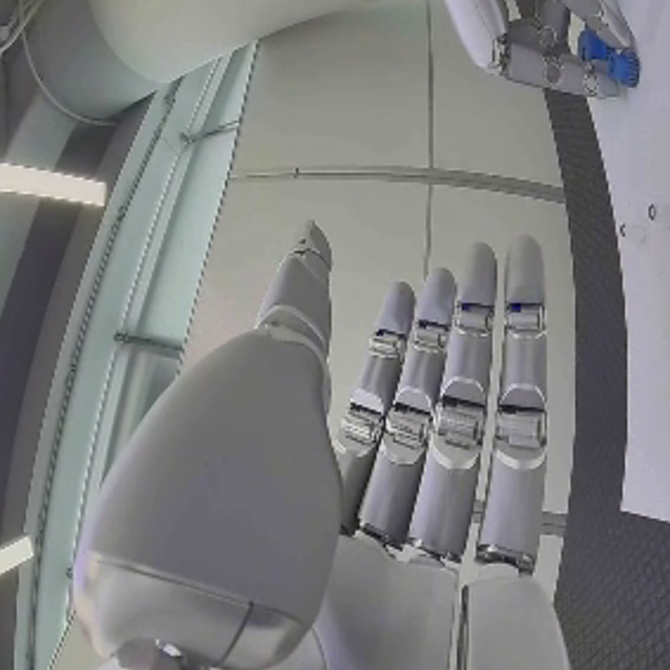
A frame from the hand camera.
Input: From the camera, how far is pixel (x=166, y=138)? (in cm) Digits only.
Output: 176.3
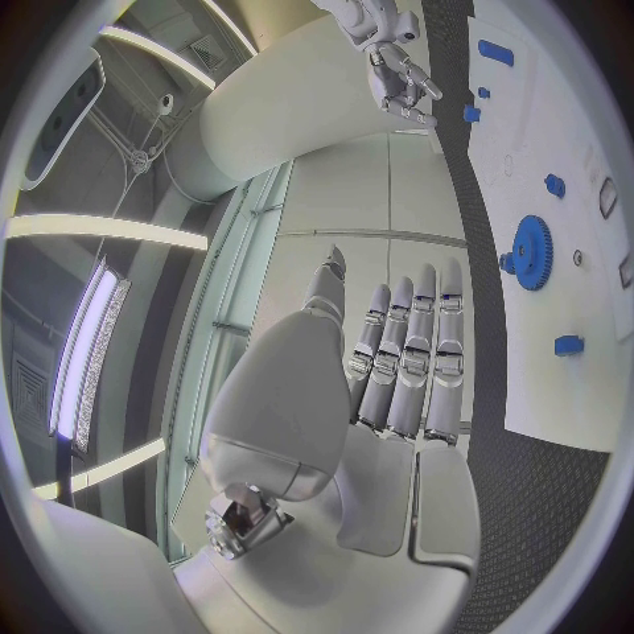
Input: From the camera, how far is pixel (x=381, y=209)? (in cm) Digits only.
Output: 123.3
